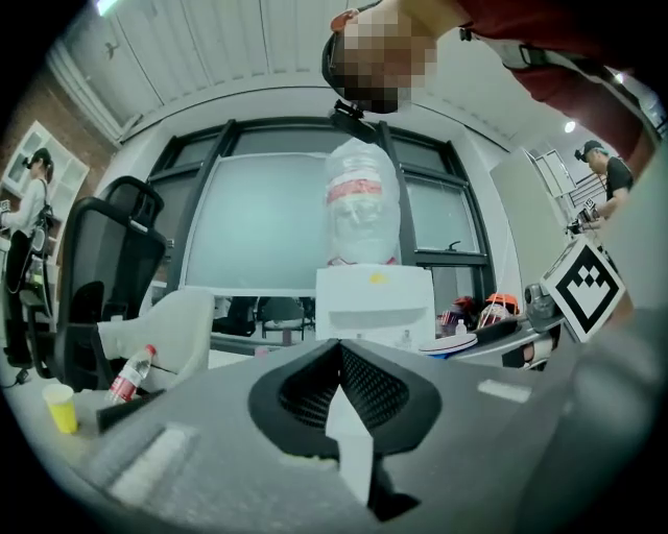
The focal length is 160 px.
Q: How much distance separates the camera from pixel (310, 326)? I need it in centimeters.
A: 102.3 centimeters or so.
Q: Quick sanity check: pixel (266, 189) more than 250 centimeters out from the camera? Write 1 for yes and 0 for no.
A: 0
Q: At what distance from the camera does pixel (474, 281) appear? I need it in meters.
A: Looks like 1.254 meters.
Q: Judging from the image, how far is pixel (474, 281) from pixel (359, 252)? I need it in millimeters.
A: Just about 1540 millimeters.
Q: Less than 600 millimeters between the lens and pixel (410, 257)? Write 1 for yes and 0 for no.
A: 0
